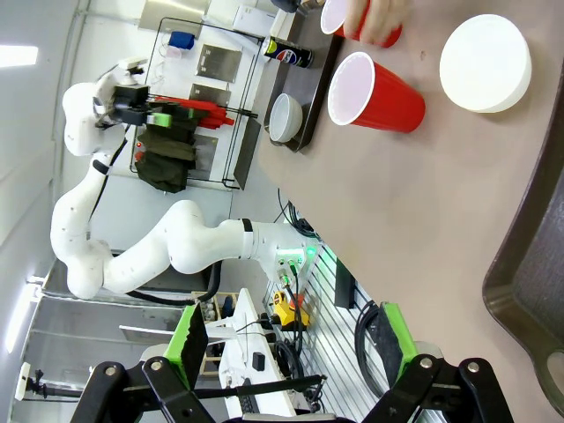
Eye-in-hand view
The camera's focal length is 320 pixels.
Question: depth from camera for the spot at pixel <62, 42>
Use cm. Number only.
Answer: 262.8

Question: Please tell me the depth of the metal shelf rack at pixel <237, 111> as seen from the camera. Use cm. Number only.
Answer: 367.9

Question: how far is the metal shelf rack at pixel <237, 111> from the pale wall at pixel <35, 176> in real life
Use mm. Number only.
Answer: 2541

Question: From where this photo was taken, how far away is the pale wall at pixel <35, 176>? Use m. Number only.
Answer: 2.839

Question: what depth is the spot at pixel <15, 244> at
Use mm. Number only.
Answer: 2570

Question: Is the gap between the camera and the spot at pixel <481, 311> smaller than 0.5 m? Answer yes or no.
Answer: Yes.

